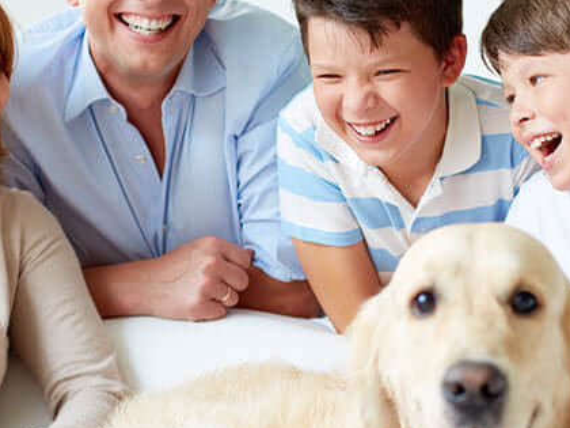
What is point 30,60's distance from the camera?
94.0 inches

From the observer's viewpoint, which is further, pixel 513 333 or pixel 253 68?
pixel 253 68

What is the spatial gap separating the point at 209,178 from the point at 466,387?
141 centimetres

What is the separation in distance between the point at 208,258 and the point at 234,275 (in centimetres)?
7

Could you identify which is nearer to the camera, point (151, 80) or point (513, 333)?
point (513, 333)

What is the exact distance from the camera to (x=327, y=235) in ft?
6.96

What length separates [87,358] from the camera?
1.97 metres

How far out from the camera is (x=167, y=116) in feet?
7.85

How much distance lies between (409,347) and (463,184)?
95 centimetres

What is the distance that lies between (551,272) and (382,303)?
211mm

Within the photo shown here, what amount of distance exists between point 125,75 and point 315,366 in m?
0.83

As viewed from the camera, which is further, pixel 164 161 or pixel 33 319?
pixel 164 161

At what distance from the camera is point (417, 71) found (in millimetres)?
1990

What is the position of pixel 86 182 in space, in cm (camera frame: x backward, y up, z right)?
(-236, 7, -45)

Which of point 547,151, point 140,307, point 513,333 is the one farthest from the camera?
point 140,307

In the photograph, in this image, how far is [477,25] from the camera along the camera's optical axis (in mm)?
5534

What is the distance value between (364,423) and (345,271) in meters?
0.89

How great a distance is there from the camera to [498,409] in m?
1.08

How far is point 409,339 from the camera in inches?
46.9

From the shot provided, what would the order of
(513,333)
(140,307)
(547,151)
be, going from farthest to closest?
1. (140,307)
2. (547,151)
3. (513,333)

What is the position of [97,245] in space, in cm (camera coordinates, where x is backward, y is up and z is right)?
(-245, -8, -45)

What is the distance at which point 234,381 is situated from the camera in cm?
191

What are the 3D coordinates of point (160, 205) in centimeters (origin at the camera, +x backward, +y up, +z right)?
(-243, 2, -29)
